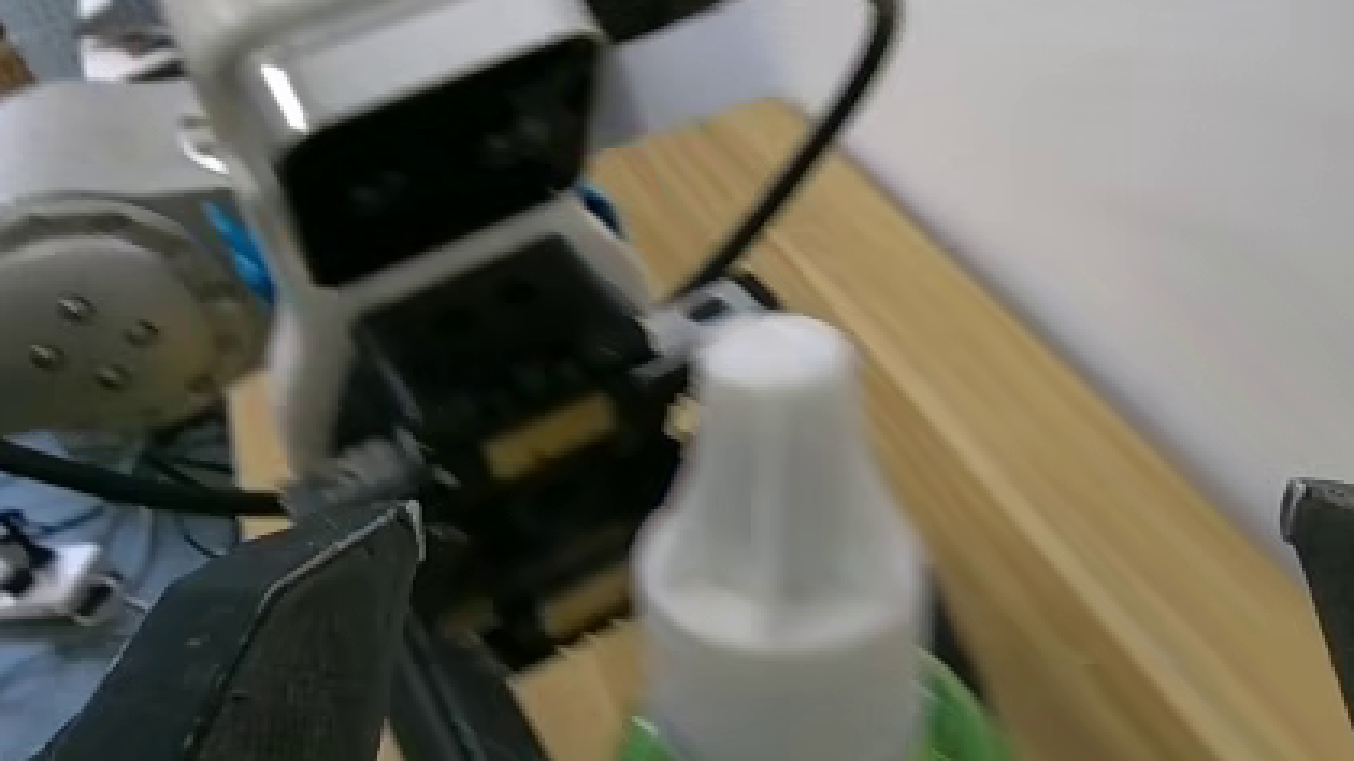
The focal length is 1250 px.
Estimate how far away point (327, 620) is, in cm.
8.5
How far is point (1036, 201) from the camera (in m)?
0.445
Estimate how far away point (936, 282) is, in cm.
49.7
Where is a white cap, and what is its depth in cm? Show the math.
Location: (784, 598)
Endpoints: (633, 561), (923, 561)
Size in pixels = 923 − 633 = 290 px
True size ≈ 2.5 cm
Depth = focal length × true size / size in pixels = 1250 × 2.5 / 290 = 10.8 cm
